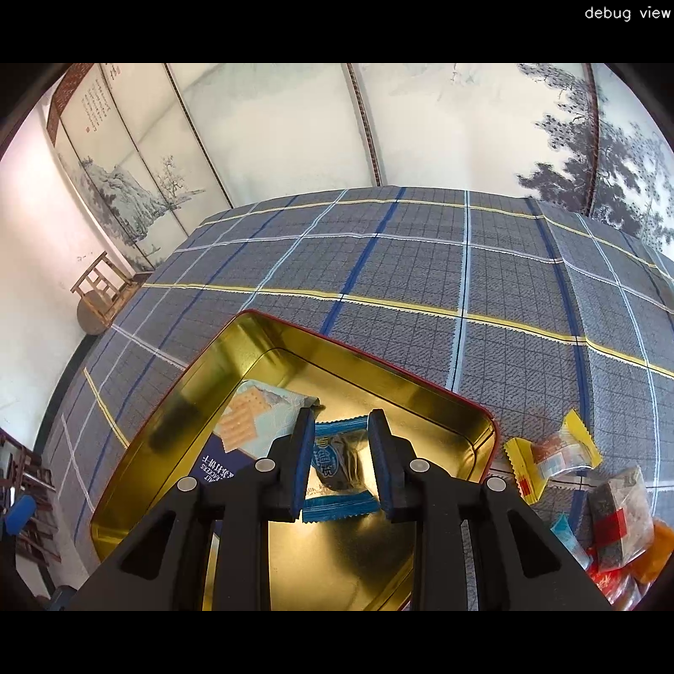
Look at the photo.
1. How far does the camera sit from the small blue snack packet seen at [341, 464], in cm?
12.7cm
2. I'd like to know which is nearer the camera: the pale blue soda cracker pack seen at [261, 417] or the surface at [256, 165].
the pale blue soda cracker pack seen at [261, 417]
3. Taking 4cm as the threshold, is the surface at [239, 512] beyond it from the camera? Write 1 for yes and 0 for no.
1
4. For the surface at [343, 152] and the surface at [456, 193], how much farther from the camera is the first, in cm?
14.6cm
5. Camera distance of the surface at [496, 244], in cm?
22.9cm
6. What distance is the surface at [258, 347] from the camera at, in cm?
19.4cm
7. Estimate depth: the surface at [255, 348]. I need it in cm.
19.3cm
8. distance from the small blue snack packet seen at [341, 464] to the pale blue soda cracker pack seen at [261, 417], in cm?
6.2cm
